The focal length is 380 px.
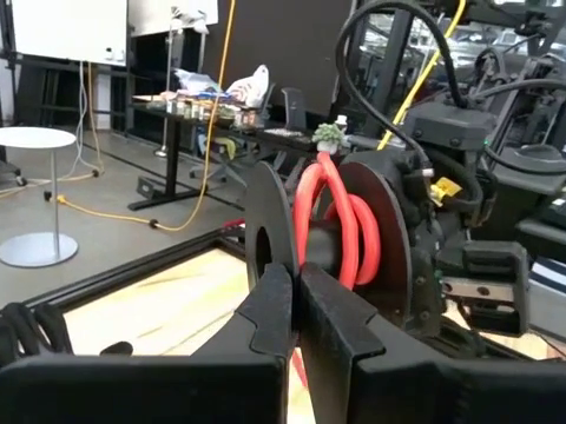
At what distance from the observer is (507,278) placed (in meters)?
0.227

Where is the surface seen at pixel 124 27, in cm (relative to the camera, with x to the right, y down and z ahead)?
(-186.5, -216.7, 432.3)

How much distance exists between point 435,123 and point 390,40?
787mm

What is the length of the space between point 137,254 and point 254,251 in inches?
91.31

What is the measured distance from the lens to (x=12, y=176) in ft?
9.418

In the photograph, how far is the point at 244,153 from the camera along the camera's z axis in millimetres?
3691

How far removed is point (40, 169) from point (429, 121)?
3.795 meters

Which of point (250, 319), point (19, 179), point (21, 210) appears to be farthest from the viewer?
point (19, 179)

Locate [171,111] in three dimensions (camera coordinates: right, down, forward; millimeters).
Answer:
(-713, -642, 2381)

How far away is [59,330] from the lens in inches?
15.10

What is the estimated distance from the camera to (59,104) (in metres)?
4.276

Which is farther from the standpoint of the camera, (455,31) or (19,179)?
(19,179)

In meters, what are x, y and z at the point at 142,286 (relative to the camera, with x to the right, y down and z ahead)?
(-0.217, 0.115, 0.566)

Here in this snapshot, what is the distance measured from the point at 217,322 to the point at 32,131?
1960mm

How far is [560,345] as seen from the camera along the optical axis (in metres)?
0.614

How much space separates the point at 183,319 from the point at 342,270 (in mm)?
438

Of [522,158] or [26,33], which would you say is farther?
[26,33]

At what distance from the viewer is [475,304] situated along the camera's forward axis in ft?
0.809

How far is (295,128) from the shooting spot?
2.415 m

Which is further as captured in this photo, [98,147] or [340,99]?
[98,147]

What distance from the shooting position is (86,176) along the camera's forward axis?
3.392m

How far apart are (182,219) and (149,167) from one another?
135.6 cm

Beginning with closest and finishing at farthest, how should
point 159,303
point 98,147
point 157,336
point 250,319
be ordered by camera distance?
1. point 250,319
2. point 157,336
3. point 159,303
4. point 98,147
